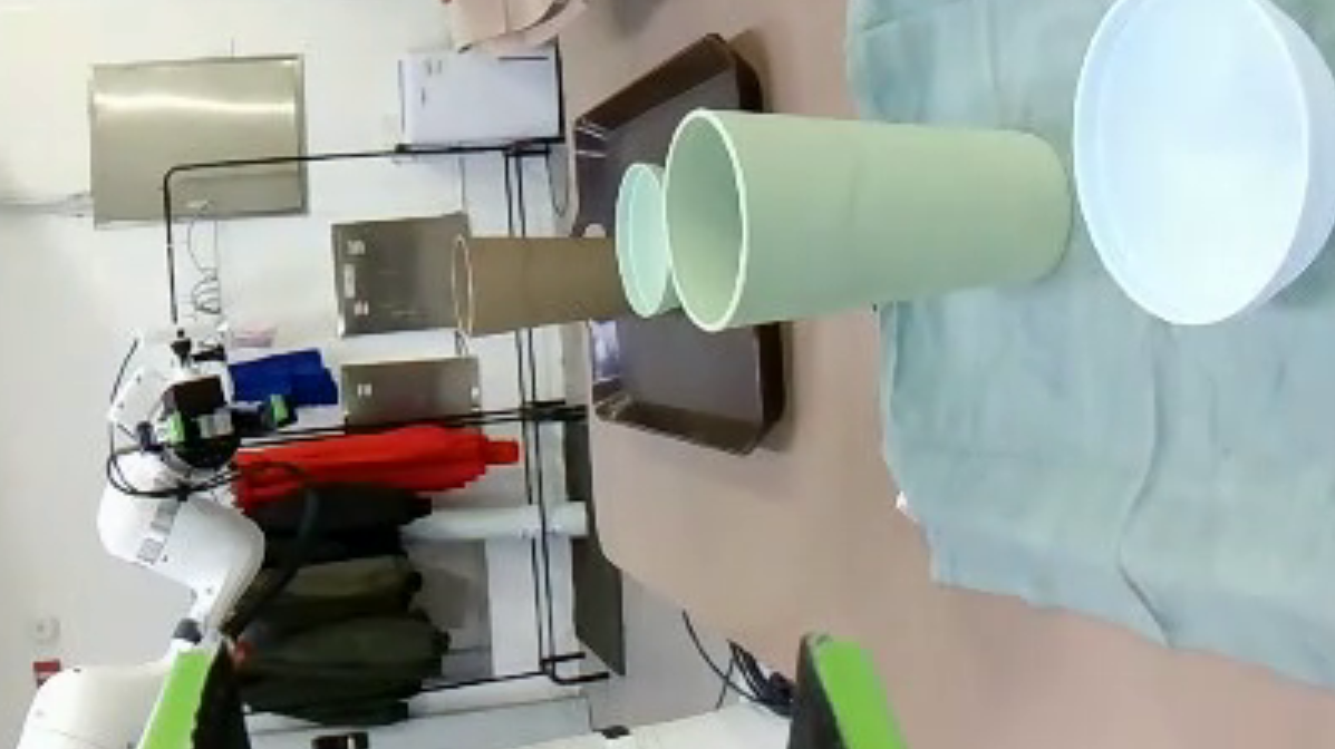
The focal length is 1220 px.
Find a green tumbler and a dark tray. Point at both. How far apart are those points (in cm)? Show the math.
Green tumbler: pixel (794, 212), depth ≈ 42.0 cm
Dark tray: pixel (674, 379), depth ≈ 99.4 cm
Offset in the image plane ≈ 8.1 cm
Depth offset = 99.4 - 42.0 = 57.4 cm
Total distance = sqrt(offset in the image plane^2 + depth offset^2) = sqrt(8.1^2 + 57.4^2) = 58.0 cm
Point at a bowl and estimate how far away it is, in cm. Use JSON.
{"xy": [1209, 125], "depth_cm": 36.1}
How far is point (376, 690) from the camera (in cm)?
423.0
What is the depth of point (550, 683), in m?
4.593
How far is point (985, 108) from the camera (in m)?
0.524
